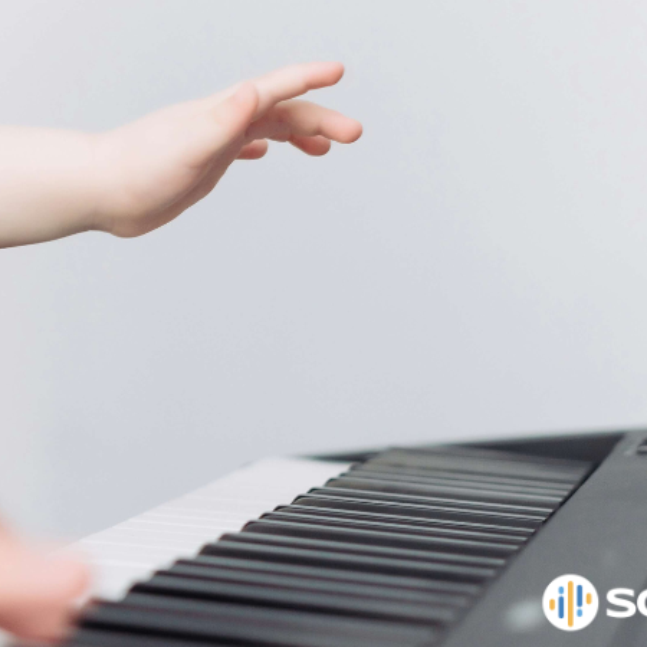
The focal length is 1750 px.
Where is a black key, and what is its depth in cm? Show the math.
Position in the image: (296, 598)
Edge pixels: (132, 587), (457, 616)
Apparent size = √((457 − 132)² + (616 − 587)²) = 326 px
Actual size ≈ 9.0 cm
Distance from the camera = focal length × actual size ÷ apparent size = 1750 × 9.0 ÷ 326 = 48.3 cm
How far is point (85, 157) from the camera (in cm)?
70.9
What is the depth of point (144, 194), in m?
0.709
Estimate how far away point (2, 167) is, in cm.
70.8
